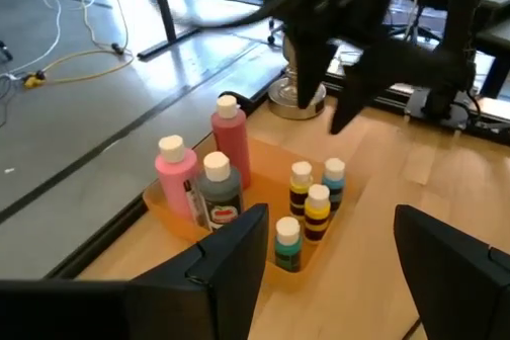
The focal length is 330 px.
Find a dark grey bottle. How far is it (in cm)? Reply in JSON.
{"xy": [220, 190], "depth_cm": 36.9}
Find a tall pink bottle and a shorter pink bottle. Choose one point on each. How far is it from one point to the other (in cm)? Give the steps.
Tall pink bottle: at (231, 137), depth ≈ 46.8 cm
Shorter pink bottle: at (176, 178), depth ≈ 39.0 cm
Difference in the image plane ≈ 7.4 cm
Depth difference = 46.8 - 39.0 = 7.8 cm
Total distance = sqrt(difference in the image plane^2 + depth difference^2) = sqrt(7.4^2 + 7.8^2) = 10.8 cm
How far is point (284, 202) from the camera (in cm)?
53.2
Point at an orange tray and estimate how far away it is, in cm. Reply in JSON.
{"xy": [162, 205], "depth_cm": 44.6}
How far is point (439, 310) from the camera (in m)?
0.08
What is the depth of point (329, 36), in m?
0.29
